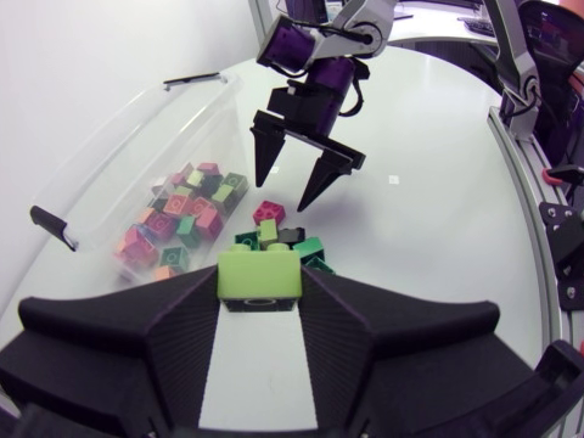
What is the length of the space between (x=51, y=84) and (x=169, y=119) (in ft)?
1.157

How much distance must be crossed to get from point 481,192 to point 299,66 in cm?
32.4

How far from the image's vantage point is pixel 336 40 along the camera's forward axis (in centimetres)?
27.0

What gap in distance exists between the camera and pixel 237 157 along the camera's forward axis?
1.227 ft

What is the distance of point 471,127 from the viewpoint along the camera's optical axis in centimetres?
45.6

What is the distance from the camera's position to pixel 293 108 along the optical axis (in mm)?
274

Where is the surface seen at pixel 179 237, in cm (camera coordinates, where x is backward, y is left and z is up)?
(-29.1, 12.5, -2.3)

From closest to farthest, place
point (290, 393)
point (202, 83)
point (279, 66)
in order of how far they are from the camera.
point (290, 393), point (279, 66), point (202, 83)

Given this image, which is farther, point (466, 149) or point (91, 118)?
point (91, 118)

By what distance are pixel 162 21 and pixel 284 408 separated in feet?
3.310

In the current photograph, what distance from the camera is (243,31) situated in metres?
1.107

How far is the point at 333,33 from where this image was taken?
26.5 cm

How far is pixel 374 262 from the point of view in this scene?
32.0 centimetres

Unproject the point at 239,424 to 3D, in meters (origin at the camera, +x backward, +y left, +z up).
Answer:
(-0.219, 0.045, -0.208)

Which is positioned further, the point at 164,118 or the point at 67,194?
the point at 164,118

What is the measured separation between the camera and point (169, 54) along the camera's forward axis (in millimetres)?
723

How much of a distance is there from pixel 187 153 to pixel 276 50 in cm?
15.8

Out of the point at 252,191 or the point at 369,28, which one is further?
the point at 252,191

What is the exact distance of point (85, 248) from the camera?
0.571 feet

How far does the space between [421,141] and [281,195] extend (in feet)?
0.901

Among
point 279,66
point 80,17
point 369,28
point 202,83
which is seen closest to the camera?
point 369,28

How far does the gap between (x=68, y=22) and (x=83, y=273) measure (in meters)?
0.583

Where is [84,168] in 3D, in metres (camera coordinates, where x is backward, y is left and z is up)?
(-0.292, 0.279, 0.065)
